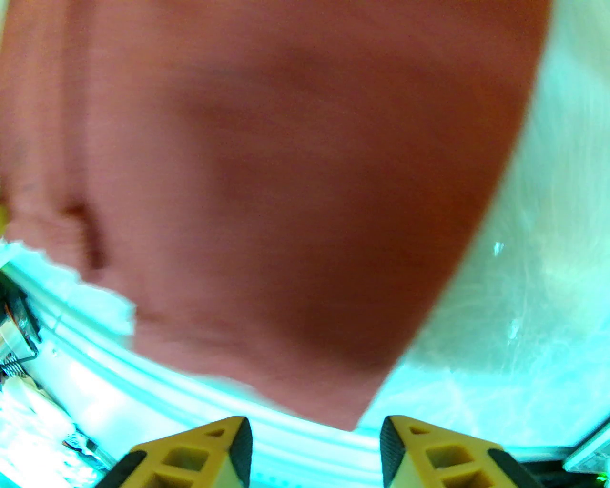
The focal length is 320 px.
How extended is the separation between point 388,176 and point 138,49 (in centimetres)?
8.8

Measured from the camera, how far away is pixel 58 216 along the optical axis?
0.354 feet

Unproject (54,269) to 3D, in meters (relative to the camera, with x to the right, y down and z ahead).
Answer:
(-0.159, 0.006, 0.150)

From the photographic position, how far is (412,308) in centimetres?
9.3

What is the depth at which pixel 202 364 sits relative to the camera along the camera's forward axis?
128 mm

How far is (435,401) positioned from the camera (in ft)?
0.363

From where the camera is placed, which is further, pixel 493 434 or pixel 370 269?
pixel 493 434

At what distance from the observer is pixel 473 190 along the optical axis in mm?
71

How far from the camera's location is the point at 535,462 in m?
0.121

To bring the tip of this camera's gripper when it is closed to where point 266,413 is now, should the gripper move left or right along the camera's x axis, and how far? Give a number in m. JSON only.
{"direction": "left", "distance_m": 0.023}

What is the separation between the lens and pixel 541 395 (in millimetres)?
95

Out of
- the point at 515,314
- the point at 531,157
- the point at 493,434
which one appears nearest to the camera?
the point at 531,157

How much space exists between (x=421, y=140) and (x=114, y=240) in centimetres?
11.4

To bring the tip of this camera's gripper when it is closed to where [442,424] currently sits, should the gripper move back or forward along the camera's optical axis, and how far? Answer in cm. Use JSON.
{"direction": "forward", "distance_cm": 2.7}

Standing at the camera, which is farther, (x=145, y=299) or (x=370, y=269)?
(x=145, y=299)

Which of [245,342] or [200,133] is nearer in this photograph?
[200,133]

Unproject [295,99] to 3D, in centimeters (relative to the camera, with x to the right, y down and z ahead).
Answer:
(-0.3, -4.0, 7.2)

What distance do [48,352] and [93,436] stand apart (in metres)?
0.299

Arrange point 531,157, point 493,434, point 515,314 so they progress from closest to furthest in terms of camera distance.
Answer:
point 531,157 → point 515,314 → point 493,434

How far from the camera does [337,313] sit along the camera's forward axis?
0.100 m

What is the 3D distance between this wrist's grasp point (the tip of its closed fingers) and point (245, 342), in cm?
4.0

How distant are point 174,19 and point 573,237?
13.1cm

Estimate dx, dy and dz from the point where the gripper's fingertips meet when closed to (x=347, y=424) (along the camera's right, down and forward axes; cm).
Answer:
(1.5, 2.1, 3.3)

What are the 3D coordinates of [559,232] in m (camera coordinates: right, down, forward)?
(0.070, -0.008, 0.067)

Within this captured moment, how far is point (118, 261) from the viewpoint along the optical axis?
0.116m

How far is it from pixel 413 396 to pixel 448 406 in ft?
0.054

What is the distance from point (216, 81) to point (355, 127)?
1.59 inches
